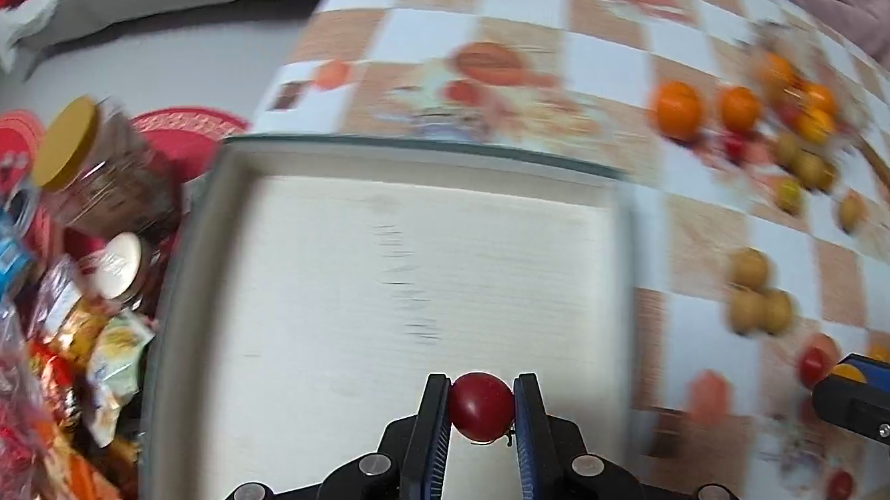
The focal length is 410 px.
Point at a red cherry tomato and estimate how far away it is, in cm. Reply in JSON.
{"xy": [480, 401], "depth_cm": 11.3}
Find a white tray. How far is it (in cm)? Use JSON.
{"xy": [336, 272], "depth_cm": 19.6}
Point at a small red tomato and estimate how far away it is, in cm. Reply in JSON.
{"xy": [814, 365], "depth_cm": 18.6}
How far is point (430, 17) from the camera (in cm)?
26.0
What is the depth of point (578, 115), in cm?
24.1
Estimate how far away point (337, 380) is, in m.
0.180
